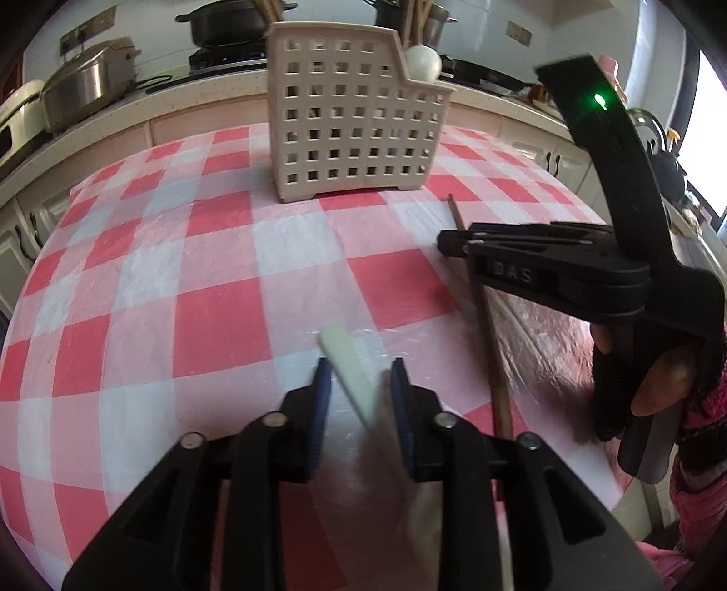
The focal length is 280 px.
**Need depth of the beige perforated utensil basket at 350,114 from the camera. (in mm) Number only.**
173

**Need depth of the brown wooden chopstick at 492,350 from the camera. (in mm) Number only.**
148

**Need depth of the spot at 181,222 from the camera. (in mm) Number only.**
191

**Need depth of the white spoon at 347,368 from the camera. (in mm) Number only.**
133

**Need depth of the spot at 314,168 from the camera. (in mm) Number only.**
201

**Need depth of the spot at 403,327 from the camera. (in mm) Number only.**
152

